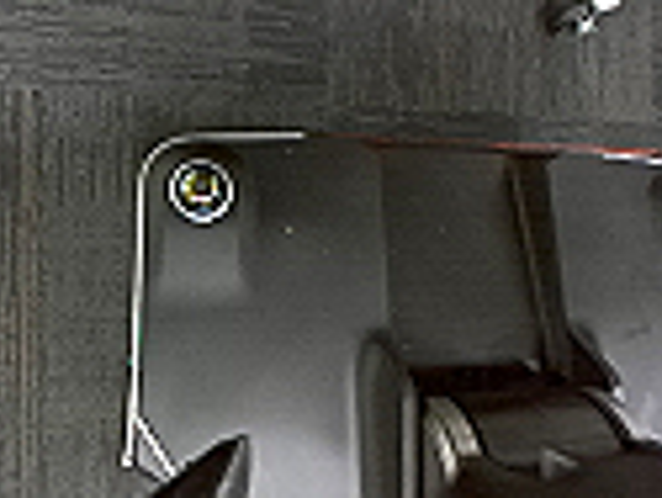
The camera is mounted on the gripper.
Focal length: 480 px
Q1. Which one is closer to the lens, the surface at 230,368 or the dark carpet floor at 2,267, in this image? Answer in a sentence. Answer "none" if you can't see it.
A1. Of the surface at 230,368 and the dark carpet floor at 2,267, the camera is closer to the surface at 230,368.

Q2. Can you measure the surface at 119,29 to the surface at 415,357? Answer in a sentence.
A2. The surface at 119,29 and the surface at 415,357 sit about 609 mm from each other.

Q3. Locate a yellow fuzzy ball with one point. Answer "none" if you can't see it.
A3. none

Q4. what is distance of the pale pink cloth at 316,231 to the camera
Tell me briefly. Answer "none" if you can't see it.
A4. none

